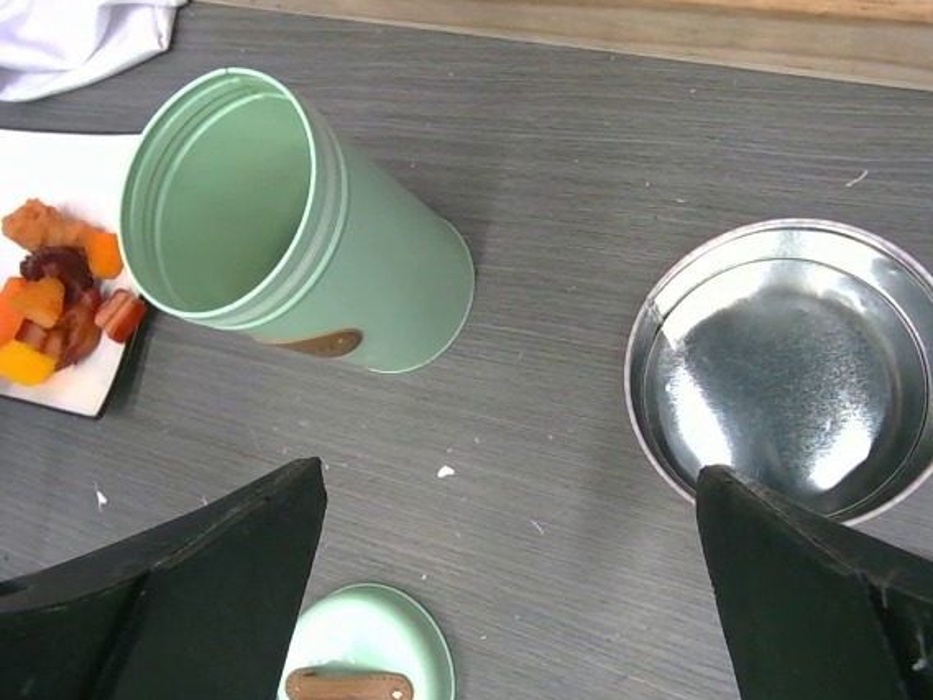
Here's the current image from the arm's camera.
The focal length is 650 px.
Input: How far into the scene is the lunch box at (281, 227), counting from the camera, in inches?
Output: 13.8 in.
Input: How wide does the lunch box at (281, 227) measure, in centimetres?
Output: 9.4 cm.
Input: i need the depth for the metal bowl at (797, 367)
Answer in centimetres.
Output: 32.1 cm.
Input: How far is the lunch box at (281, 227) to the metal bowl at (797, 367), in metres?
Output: 0.282 m.
